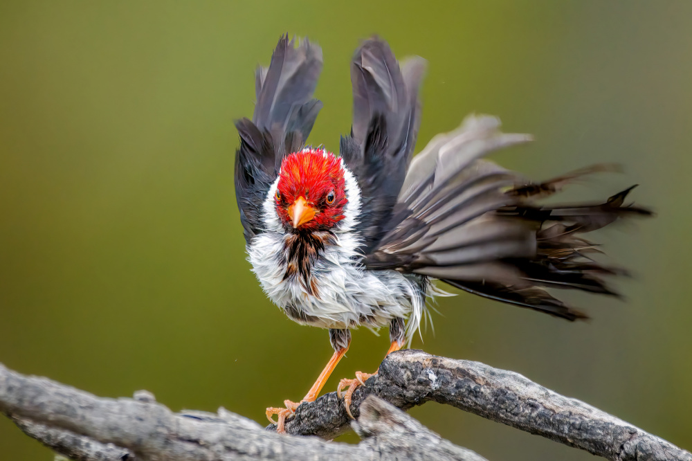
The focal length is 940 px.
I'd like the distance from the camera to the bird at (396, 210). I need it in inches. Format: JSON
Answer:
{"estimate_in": 10.5}
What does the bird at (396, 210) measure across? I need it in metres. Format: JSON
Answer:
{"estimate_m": 0.113}
